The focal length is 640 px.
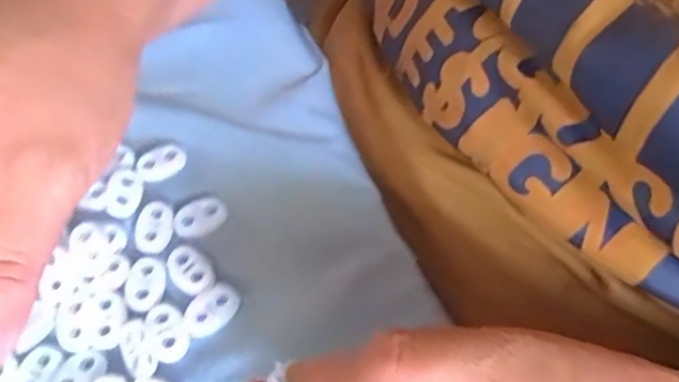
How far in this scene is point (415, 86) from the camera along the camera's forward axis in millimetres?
247

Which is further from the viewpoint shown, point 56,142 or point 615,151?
point 615,151

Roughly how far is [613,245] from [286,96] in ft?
0.512

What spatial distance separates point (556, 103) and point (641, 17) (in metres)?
0.041

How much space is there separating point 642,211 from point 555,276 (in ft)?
0.190

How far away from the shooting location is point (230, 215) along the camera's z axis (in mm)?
268

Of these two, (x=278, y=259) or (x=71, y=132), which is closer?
(x=71, y=132)

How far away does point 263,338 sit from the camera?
24.1 centimetres

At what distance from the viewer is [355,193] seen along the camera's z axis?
0.276m

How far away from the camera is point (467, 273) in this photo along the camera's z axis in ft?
0.824

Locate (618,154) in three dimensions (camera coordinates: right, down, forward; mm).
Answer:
(79, -10, 187)

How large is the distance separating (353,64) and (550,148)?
0.383 feet

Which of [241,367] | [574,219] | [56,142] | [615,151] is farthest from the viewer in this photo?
[241,367]

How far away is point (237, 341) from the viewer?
0.241m

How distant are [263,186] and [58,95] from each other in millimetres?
126

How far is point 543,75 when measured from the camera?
21.4cm

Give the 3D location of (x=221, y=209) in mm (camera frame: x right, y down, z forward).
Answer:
(-49, 8, 268)

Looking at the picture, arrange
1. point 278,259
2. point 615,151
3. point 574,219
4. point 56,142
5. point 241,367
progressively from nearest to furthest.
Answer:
point 56,142 → point 615,151 → point 574,219 → point 241,367 → point 278,259

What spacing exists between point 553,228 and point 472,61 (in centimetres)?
6.3

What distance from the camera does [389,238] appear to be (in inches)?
10.35

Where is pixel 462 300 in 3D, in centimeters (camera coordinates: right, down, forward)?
(4.7, 4.2, 25.1)

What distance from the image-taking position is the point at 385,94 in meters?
0.282

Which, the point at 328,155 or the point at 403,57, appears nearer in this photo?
the point at 403,57
